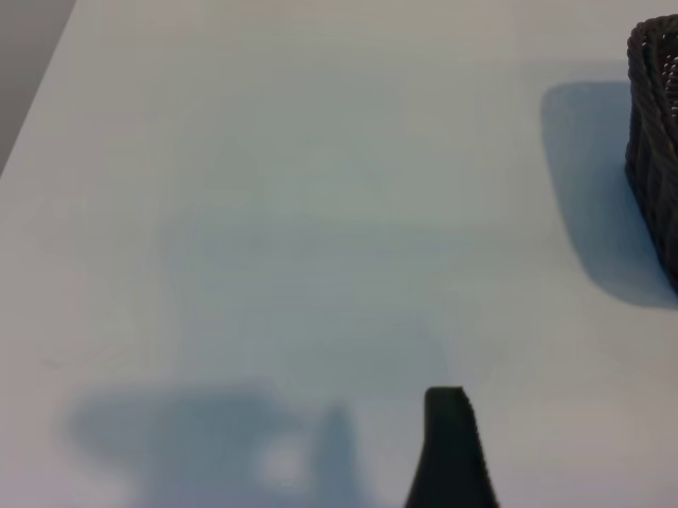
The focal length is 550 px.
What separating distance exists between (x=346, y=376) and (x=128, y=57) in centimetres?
35.4

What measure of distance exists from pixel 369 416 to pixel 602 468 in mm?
131

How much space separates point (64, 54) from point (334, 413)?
40.5 centimetres

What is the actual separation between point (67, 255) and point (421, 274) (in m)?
0.241

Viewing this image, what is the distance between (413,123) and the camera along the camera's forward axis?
45.6 cm

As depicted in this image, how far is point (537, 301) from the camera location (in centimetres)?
36.3

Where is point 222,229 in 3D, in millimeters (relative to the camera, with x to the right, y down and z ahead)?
(-87, -8, 390)

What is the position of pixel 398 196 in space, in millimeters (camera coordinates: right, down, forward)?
(40, -33, 411)

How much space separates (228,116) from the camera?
454 millimetres

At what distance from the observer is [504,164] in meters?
0.432

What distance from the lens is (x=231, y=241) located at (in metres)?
0.384

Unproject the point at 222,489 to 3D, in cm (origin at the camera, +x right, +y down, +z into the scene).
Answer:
(-6.5, 13.3, 29.3)

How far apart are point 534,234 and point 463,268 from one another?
62 mm

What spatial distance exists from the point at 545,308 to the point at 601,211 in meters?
0.101

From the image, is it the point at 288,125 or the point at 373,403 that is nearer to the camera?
the point at 373,403

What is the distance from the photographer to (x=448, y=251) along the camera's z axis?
0.383 metres

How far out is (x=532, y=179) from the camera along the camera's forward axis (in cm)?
42.4

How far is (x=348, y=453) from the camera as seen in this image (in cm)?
30.5

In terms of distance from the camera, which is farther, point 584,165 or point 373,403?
point 584,165

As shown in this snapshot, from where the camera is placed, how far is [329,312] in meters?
0.354

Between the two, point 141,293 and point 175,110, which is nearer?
point 141,293
